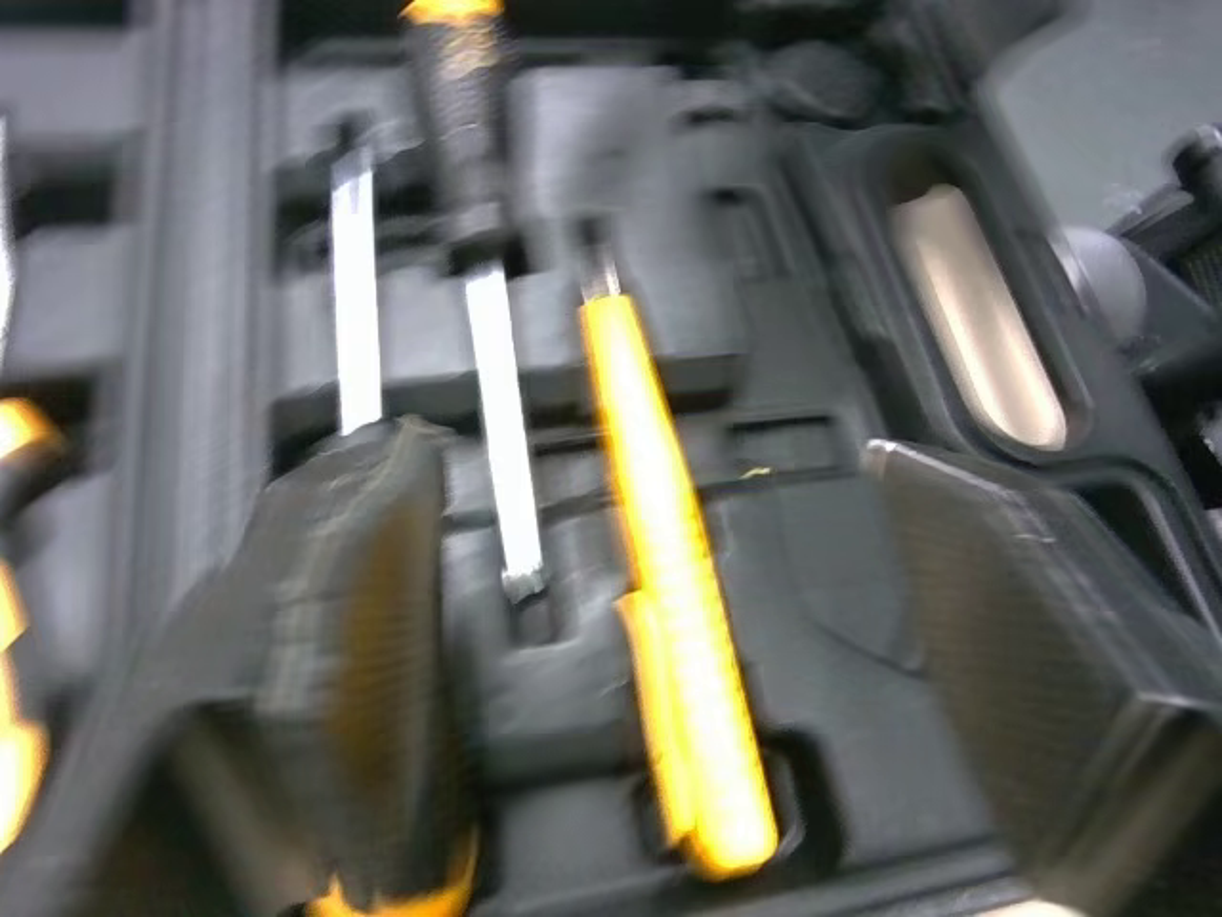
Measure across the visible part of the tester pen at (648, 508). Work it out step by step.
True size: about 11.3 cm
Opposite edges: (597, 278), (730, 875)
Size in pixels = sqrt((730 - 597)^2 + (875 - 278)^2) = 612 px
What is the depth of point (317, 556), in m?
0.064
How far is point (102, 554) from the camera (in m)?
0.120
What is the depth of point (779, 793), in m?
0.120
